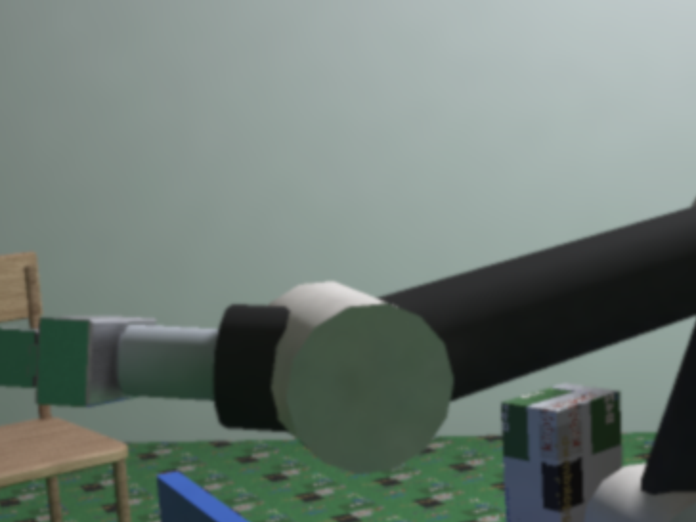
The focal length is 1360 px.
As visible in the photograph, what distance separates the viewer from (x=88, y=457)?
279.6 centimetres

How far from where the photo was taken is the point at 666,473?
986mm

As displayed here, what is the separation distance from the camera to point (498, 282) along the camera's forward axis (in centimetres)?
83.6

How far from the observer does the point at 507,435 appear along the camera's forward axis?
1177mm

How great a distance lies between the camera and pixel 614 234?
90.6cm

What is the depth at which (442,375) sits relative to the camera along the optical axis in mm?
761

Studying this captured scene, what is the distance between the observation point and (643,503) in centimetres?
98.5
